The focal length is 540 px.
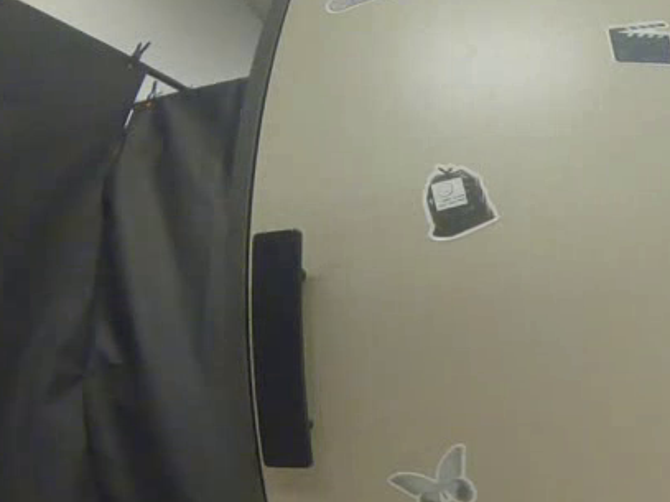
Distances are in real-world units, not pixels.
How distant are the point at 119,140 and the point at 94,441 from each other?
81.2 cm

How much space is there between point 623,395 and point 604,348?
32 millimetres

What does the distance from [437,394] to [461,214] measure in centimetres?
11.6

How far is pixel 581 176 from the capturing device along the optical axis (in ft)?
0.925

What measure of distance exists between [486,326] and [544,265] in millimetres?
50

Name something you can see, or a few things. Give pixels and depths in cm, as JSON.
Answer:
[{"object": "tall beige cabinet door", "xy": [540, 334], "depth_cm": 26.9}]

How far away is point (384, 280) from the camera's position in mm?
306

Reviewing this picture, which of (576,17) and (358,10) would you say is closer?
(576,17)

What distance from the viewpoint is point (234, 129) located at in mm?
1296

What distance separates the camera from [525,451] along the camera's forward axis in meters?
0.257

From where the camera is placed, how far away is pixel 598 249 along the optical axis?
0.269 metres

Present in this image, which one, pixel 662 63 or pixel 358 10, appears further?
pixel 358 10

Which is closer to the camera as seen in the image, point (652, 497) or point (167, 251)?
point (652, 497)

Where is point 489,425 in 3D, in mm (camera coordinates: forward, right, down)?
(267, 80, 108)

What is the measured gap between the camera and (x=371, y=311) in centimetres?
30.4

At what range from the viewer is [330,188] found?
333 millimetres

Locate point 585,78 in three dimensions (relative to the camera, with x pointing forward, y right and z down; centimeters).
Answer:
(29.6, 14.1, -13.0)

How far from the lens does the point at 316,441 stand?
297mm
